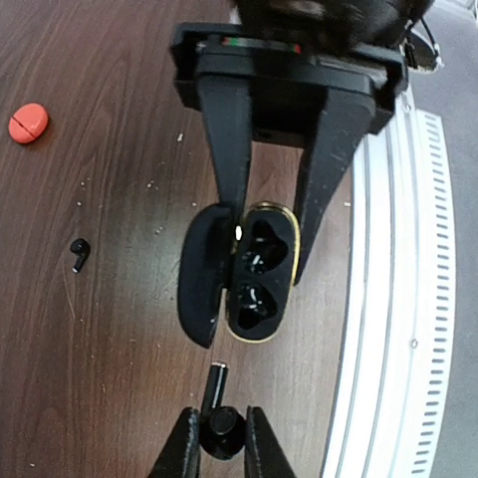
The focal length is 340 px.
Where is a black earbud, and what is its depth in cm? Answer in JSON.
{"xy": [81, 248], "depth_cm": 30.0}
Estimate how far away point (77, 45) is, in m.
0.370
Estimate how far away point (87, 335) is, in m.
0.293
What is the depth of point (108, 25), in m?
0.377
